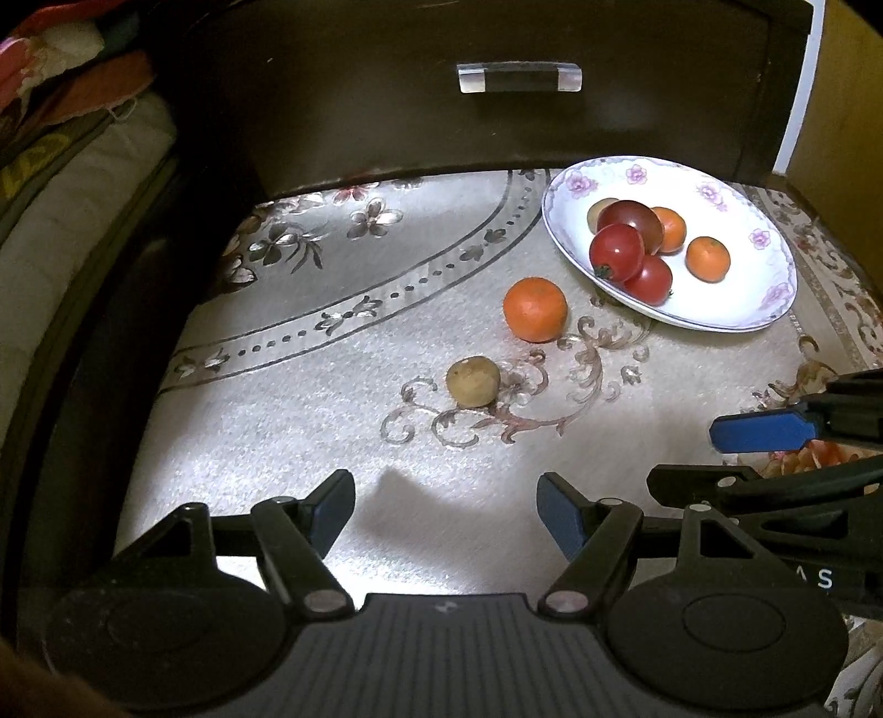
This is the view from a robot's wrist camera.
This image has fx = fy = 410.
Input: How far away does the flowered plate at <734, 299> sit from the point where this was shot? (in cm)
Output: Roughly 21.2 centimeters.
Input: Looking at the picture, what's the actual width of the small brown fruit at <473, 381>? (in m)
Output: About 0.025 meters, judging by the image.
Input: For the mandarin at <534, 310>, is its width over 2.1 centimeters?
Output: Yep.
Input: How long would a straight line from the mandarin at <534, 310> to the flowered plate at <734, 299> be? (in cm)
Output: Close to 14.3 centimeters.
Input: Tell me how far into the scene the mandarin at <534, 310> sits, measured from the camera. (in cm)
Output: About 20.3 centimeters.
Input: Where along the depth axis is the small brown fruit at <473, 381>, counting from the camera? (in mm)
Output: 186 millimeters, roughly.
